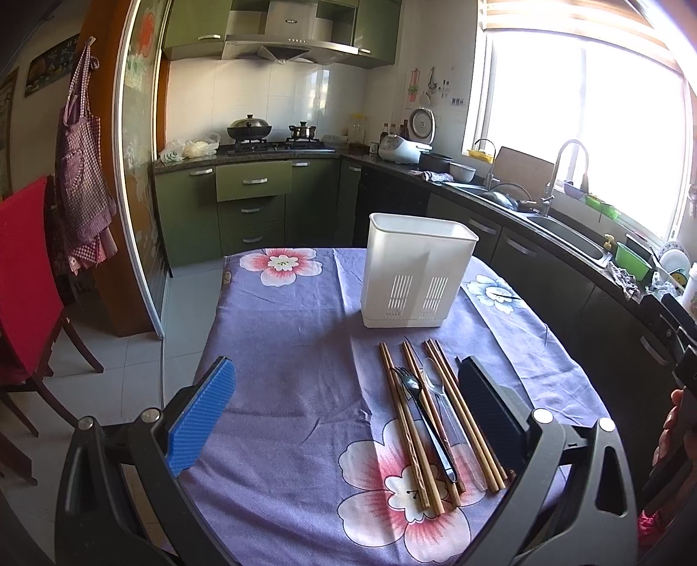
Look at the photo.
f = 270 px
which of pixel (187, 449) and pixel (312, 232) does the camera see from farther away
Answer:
pixel (312, 232)
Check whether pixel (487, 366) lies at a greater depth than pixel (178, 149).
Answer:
No
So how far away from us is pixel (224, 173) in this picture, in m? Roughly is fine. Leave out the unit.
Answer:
1.4
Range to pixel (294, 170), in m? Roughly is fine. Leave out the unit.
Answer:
1.6
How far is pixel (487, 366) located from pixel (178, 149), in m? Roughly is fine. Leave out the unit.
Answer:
2.0
